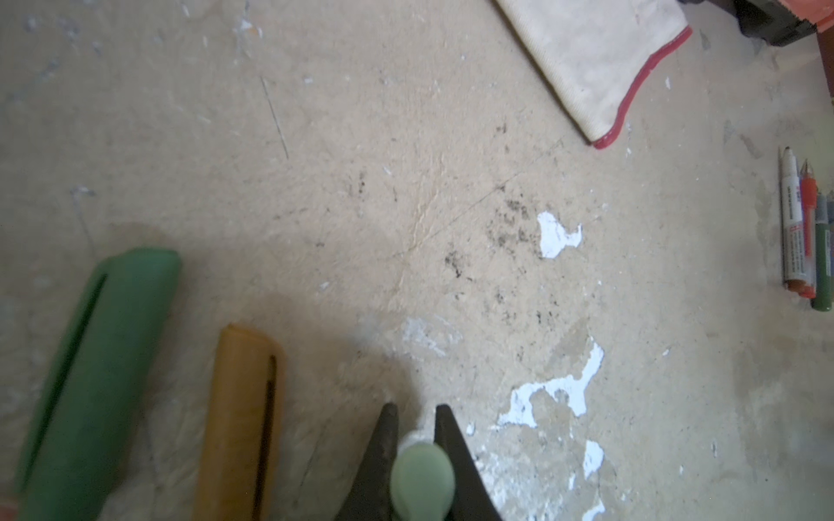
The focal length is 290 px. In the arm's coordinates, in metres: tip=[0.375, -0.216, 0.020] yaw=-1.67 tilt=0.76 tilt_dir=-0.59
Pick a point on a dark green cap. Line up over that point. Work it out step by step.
Dark green cap: at (99, 384)
Going straight down, the gripper lands at: (408, 417)
Offset right in the image ≈ -0.077 m
Offset up in the image ≈ 0.018 m
Image right, in the arm's axes = (cos(yaw), sin(yaw)) = (cos(-1.67), sin(-1.67)) = (-0.099, -0.995)
Image up, in the arm's axes = (-sin(yaw), cos(yaw)) = (0.995, -0.099)
Move = offset right × image right + offset up × image up = -0.077 × (-0.099, -0.995) + 0.018 × (0.995, -0.099) = (0.026, 0.075) m
New position = tip + move = (0.375, -0.216) + (0.026, 0.075) = (0.401, -0.141) m
Length of the move = √(0.026² + 0.075²) = 0.079 m
Lined up before the move (within 0.02 m)? 0.079 ≥ 0.02, so no
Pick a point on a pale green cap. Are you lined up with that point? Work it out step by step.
Pale green cap: at (421, 482)
Going straight down, the gripper lands at: (408, 417)
Offset right in the image ≈ -0.015 m, ignoring height (the point only appears right of the landing spot because of the viewpoint)
Offset up in the image ≈ 0.002 m
Image right, in the arm's axes = (cos(yaw), sin(yaw)) = (cos(-1.67), sin(-1.67)) = (-0.099, -0.995)
Image up, in the arm's axes = (-sin(yaw), cos(yaw)) = (0.995, -0.099)
Move = offset right × image right + offset up × image up = -0.015 × (-0.099, -0.995) + 0.002 × (0.995, -0.099) = (0.003, 0.015) m
New position = tip + move = (0.375, -0.216) + (0.003, 0.015) = (0.378, -0.201) m
Length of the move = √(0.003² + 0.015²) = 0.015 m
Lined up (within 0.02 m)? 0.015 < 0.02, so yes
